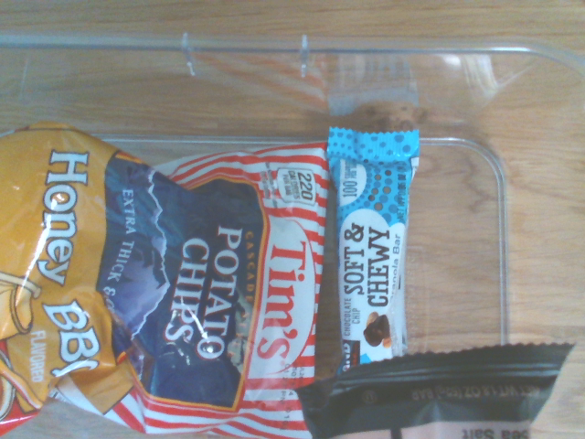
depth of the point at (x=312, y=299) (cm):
23
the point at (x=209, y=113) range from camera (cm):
26
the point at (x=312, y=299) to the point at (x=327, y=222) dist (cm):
4
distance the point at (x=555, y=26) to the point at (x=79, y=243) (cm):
24
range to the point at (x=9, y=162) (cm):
20
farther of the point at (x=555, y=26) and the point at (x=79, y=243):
point at (x=555, y=26)
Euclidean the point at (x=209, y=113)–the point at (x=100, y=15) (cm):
7
